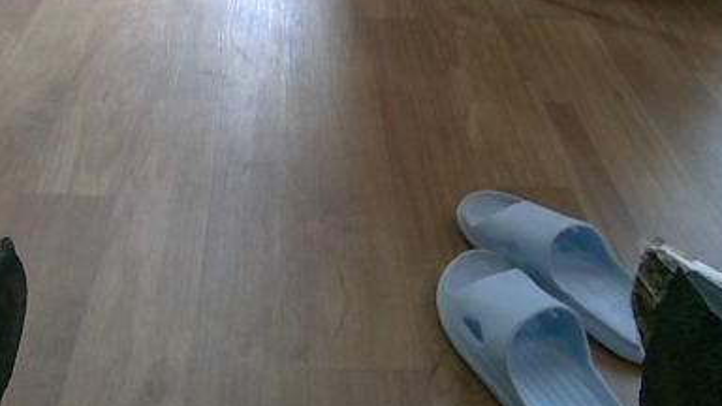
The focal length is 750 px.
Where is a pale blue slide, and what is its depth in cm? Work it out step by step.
Location: (516, 335)
Edges: (504, 405), (585, 338)
Span in the image = √((585 - 504)² + (405 - 338)²) = 105 px
Real span ≈ 9.7 cm
Distance = focal length × real span / span in the image = 750 × 9.7 / 105 = 69.3 cm
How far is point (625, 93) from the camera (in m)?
1.087
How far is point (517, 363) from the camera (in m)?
0.665
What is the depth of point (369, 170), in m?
0.926
